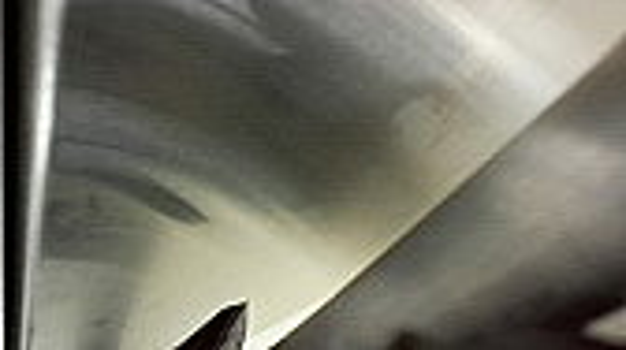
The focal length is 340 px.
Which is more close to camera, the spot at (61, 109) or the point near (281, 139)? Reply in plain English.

It's the spot at (61, 109).

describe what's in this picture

A blurry close-up of smooth, shiny grey and cream surfaces with curved streaks, a bright vertical strip at the left, a diagonal edge on the right and a dark pointed shape at the bottom.

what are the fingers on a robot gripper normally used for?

They're used to grasp and hold objects.

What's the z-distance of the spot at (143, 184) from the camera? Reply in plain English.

Somewhere near 17.6cm.

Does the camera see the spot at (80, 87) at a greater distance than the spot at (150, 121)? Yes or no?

no

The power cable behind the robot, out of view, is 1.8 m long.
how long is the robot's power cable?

1.8 m

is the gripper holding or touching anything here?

Nothing is clearly being held, and I can't tell whether it's touching a surface.

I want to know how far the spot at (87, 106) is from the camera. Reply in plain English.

Estimated at 12.4cm.

